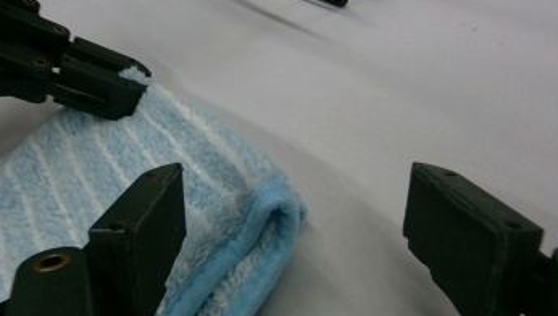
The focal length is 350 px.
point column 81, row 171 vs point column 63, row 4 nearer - point column 81, row 171
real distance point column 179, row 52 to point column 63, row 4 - 163 millimeters
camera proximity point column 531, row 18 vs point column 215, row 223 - point column 215, row 223
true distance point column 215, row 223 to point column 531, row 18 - 171 millimeters
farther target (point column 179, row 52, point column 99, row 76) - point column 179, row 52
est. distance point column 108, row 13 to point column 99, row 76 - 138 millimeters
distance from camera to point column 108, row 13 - 267 millimeters
